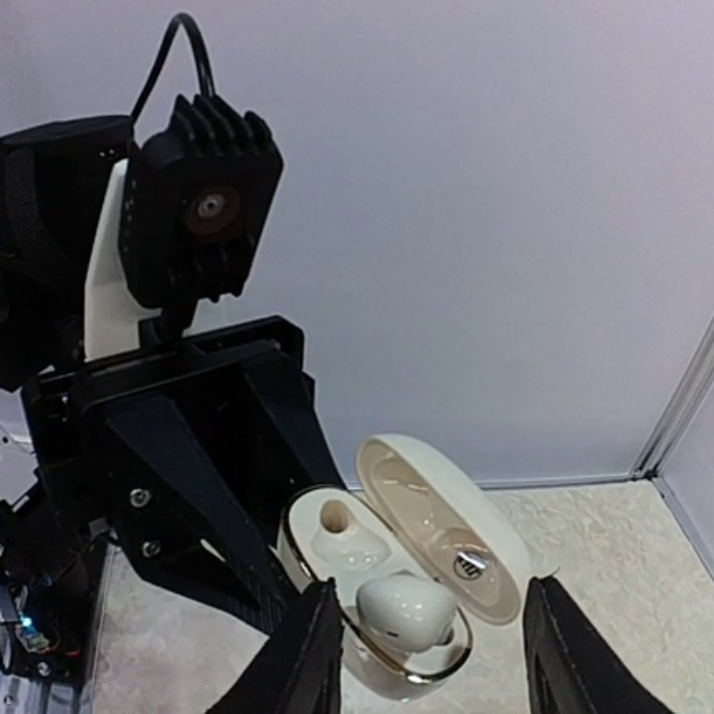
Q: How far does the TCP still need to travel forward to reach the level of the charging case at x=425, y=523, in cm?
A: Close to 2.5 cm.
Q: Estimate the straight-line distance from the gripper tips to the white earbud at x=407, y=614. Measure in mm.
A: 5 mm from the fingertips.
